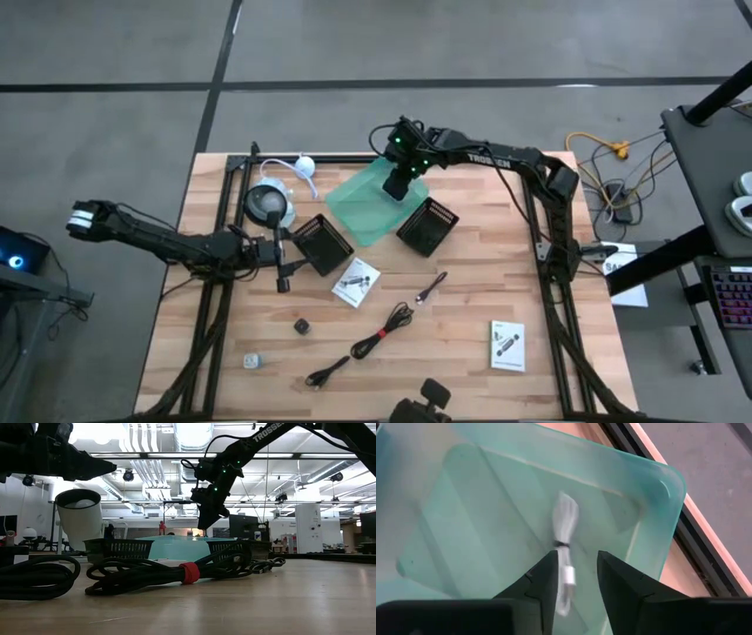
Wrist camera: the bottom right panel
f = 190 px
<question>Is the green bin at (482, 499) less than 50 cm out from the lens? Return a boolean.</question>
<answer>true</answer>
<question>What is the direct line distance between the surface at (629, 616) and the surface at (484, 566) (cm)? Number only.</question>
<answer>18</answer>
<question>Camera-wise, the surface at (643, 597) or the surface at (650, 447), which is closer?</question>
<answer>surface at (643, 597)</answer>
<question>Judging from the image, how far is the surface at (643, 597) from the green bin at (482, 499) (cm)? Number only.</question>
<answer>20</answer>
